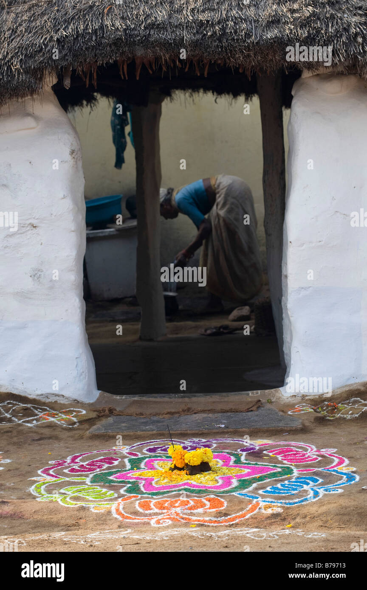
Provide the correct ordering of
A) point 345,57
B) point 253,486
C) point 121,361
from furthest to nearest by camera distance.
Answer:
point 121,361 > point 345,57 > point 253,486

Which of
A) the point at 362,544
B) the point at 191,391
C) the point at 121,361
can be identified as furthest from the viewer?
the point at 121,361

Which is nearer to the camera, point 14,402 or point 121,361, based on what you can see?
point 14,402

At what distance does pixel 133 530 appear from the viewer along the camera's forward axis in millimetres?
2576

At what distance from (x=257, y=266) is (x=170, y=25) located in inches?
232

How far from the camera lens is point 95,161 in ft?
37.3

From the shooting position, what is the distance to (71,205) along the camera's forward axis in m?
4.58

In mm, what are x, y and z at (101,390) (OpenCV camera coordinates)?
(-675, 791, 5234)

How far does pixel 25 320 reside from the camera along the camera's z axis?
459 centimetres

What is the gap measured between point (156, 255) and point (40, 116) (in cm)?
384

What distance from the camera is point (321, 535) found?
2.42 meters

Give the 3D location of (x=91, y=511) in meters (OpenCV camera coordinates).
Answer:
(-0.41, 0.97, 2.85)

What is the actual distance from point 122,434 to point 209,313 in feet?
19.9

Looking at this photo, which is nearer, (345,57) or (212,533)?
(212,533)

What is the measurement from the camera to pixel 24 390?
15.0ft

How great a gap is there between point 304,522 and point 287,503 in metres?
0.25

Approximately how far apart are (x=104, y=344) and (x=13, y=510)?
5202mm

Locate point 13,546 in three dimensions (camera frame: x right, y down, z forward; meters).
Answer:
(-0.65, 0.96, 2.43)

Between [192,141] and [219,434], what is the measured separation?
8154 millimetres

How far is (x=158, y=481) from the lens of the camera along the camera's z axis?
10.6ft

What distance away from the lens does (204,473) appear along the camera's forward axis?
11.0 feet

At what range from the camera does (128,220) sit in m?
10.9

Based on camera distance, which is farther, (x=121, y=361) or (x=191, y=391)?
(x=121, y=361)
